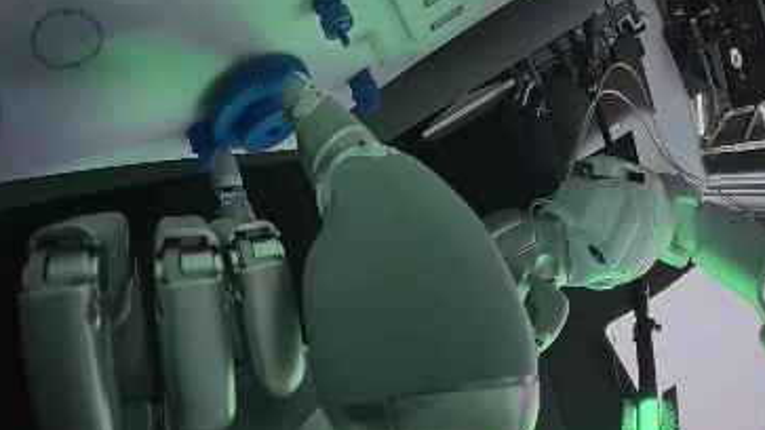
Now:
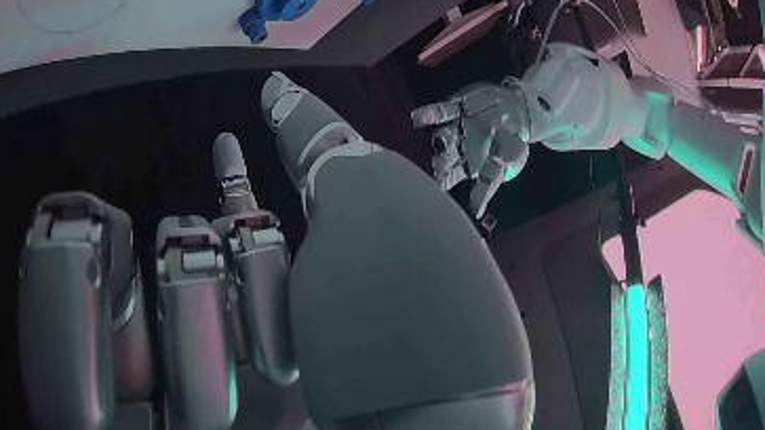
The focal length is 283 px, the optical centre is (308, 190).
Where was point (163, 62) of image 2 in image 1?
[94, 178]
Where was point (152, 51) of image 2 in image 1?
[72, 172]
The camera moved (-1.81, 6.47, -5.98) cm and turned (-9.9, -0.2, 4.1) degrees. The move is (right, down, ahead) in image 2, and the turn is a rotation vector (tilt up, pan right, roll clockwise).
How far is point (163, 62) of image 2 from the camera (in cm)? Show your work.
Match in image 1: (94, 178)
Lens distortion: too large to triangulate
Depth ≈ 21.3 cm
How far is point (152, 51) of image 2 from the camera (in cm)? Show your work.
Match in image 1: (72, 172)
Lens distortion: too large to triangulate
Depth ≈ 18.8 cm
